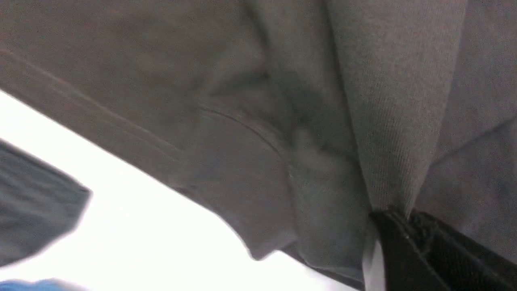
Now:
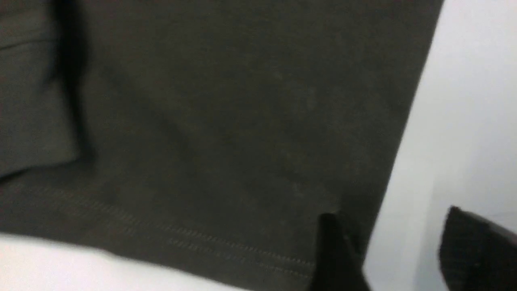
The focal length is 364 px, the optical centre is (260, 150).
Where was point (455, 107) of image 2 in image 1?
out of view
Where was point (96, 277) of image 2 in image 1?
out of view
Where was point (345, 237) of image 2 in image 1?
on the gripper
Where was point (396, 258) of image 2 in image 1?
out of view
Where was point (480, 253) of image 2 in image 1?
on the gripper
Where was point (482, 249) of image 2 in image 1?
on the gripper
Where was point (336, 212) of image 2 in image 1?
on the gripper
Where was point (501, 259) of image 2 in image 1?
on the gripper
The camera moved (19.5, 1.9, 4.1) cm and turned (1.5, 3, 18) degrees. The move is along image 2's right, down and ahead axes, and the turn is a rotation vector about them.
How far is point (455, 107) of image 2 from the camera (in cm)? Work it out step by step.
In image 1: out of view, so can't triangulate
Estimated depth ≈ 15.8 cm
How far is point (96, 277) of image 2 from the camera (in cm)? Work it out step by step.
In image 1: out of view, so can't triangulate
Estimated depth ≈ 18.9 cm
